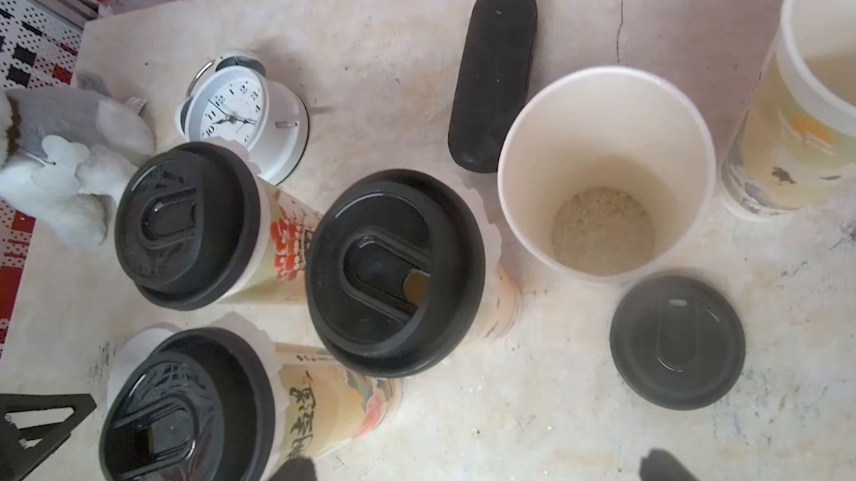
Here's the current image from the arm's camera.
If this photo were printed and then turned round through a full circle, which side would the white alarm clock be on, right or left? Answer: left
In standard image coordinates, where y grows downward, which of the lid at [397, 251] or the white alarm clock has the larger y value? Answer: the lid
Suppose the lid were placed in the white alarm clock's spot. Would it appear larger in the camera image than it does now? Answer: no
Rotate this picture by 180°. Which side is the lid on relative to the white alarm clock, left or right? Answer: left
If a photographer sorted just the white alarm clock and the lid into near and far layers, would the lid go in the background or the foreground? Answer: the foreground
